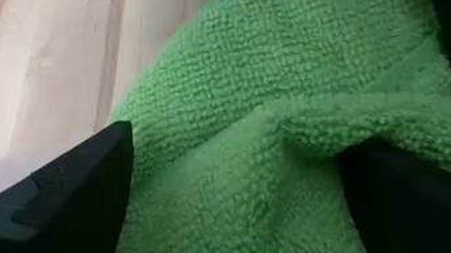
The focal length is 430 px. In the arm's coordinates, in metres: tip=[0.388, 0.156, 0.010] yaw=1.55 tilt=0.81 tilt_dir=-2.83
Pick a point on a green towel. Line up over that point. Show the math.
Green towel: at (264, 93)
Spot straight below the gripper: (238, 140)
Gap right in the picture ≈ 0.008 m
Gap up in the picture ≈ 0.012 m
Picture right, in the arm's axes = (cos(yaw), sin(yaw)) = (cos(1.55), sin(1.55)) = (0.021, 1.000)
Picture up, in the arm's axes = (-sin(yaw), cos(yaw)) = (-1.000, 0.021)
Move = gap right · picture right + gap up · picture up = 0.008 · (0.021, 1.000) + 0.012 · (-1.000, 0.021) = (-0.012, 0.008) m
Goal = tip + move = (0.388, 0.156) + (-0.012, 0.008) = (0.376, 0.164) m
Length of the move = √((-0.012)² + 0.008²) = 0.014 m
Lined up to begin with (within 0.02 m)? 0.014 < 0.02, so yes
